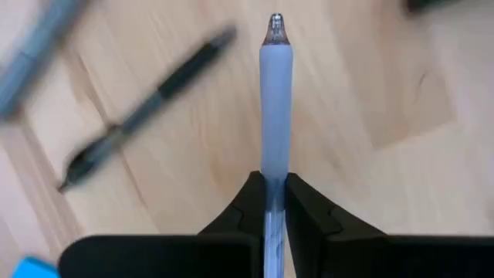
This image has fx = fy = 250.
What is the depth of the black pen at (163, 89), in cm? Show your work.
Real size ≈ 14.6 cm
Edges: (59, 187), (232, 26)
Apparent size = √((232 − 59)² + (187 − 26)²) = 236 px
Distance from the camera = focal length × real size / apparent size = 250 × 14.6 / 236 = 15.5 cm
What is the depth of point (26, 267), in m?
0.159
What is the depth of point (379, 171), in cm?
14.5
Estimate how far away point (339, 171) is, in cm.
14.6
